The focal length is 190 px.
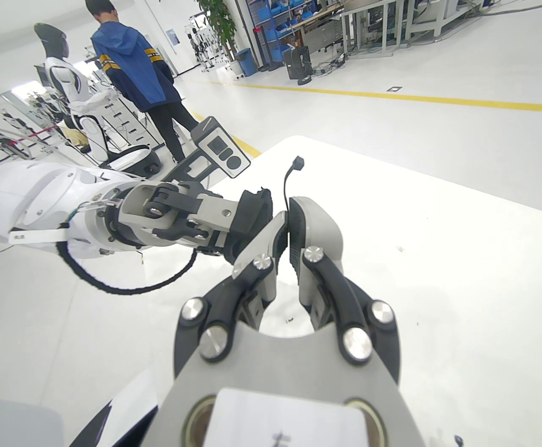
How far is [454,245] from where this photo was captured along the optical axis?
0.294m

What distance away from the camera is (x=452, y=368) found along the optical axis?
0.686ft

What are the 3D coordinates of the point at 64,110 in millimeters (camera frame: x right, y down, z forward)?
(-2446, -1085, 2065)

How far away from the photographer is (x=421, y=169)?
1307mm

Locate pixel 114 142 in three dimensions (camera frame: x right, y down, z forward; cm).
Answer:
(-274.0, -107.0, 300.1)

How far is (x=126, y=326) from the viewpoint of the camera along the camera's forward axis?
1.274 metres

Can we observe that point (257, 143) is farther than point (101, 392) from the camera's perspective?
Yes

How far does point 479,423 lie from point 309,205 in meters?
0.280

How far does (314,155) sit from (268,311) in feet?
1.446

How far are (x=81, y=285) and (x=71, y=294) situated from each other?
8.4 centimetres

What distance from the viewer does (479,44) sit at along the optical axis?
2239 millimetres

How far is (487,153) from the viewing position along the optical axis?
1222 millimetres

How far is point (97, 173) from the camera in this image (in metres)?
0.226

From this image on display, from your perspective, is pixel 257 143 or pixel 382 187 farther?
pixel 257 143

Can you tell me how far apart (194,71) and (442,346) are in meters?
7.716

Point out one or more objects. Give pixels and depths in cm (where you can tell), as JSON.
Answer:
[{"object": "white worktop", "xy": [423, 254], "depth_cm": 29.8}, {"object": "thin black zip tie", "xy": [284, 186]}]

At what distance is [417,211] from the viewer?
35.0 cm

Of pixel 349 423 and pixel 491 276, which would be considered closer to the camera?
pixel 349 423
